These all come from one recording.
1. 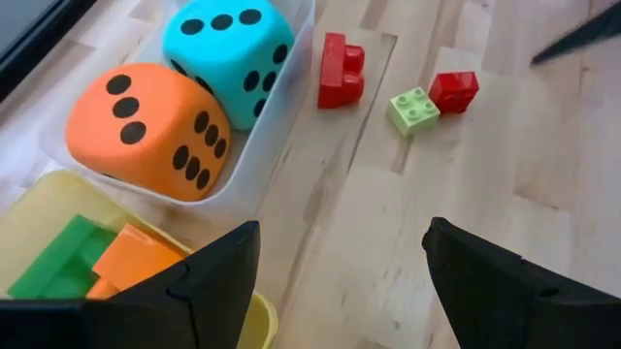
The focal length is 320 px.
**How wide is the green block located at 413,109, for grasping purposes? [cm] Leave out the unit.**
3.7

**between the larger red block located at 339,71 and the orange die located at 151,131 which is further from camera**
larger red block

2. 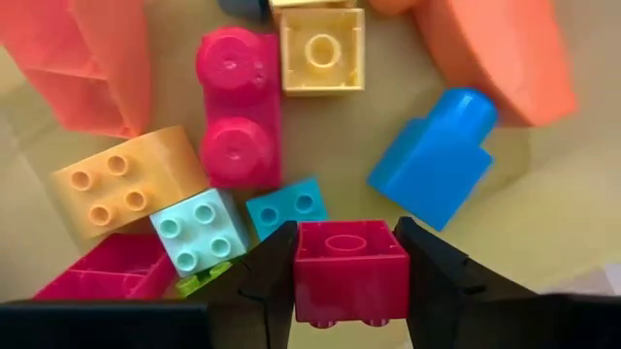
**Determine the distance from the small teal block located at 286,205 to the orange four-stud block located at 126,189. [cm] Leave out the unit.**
6.8

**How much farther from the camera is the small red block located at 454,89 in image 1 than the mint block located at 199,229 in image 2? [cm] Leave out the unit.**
12.3

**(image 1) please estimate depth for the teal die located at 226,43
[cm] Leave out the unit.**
22.0

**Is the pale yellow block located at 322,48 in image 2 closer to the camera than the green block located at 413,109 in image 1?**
Yep

